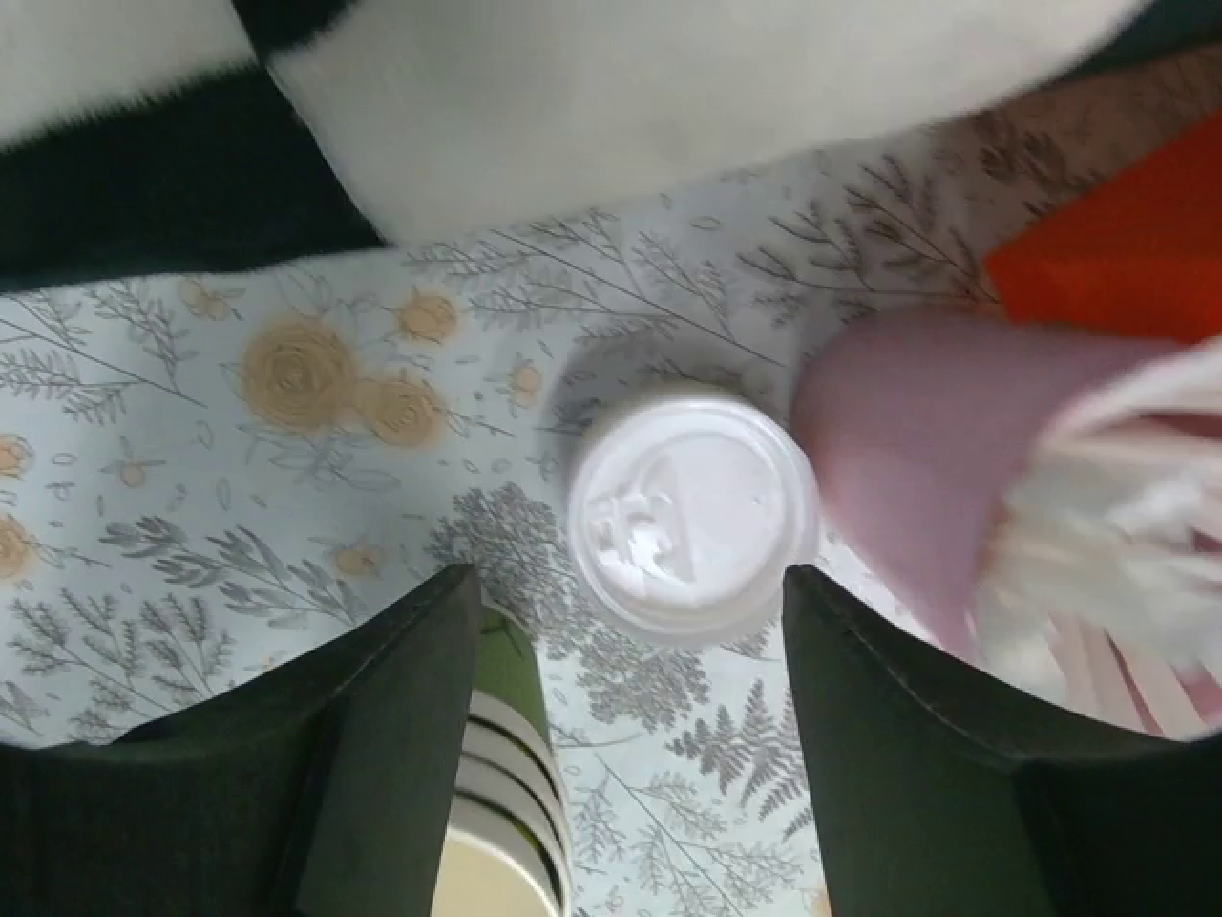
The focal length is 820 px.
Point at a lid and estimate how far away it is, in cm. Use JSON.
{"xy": [692, 516], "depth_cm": 30.0}
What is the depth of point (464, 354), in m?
0.323
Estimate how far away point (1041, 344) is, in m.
0.222
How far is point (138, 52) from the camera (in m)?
0.100
